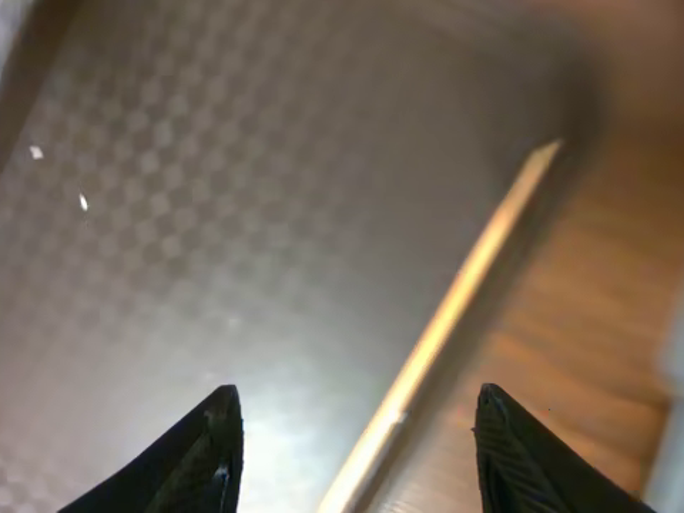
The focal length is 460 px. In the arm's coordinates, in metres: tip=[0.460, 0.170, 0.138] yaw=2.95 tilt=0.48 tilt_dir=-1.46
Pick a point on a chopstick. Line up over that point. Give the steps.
Chopstick: pixel (472, 278)
Going straight down, the gripper lands at: (406, 329)
Error right in the picture ≈ 0.033 m
Error up in the picture ≈ 0.027 m
Picture right, in the arm's axes = (cos(yaw), sin(yaw)) = (cos(2.95), sin(2.95)) = (-0.982, 0.190)
Picture up, in the arm's axes = (-sin(yaw), cos(yaw)) = (-0.190, -0.982)
Move = error right × picture right + error up × picture up = 0.033 × (-0.982, 0.190) + 0.027 × (-0.190, -0.982) = (-0.038, -0.020) m
Target = tip + move = (0.460, 0.170) + (-0.038, -0.020) = (0.422, 0.150) m
Distance to move = √((-0.038)² + (-0.020)²) = 0.043 m
Lined up already (within 0.02 m)? 0.043 ≥ 0.02, so no
